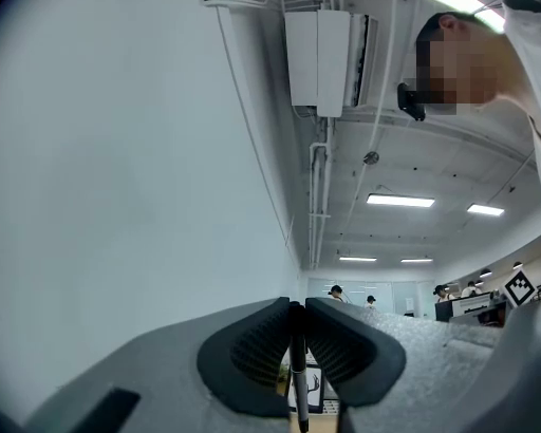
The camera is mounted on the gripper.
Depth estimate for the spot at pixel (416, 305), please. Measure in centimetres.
349.6 cm

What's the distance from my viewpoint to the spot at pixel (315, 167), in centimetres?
190.6 cm

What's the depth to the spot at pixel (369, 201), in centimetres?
230.2 cm

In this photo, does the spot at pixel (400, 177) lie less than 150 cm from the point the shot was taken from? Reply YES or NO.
NO

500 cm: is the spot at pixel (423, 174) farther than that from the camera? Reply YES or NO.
NO

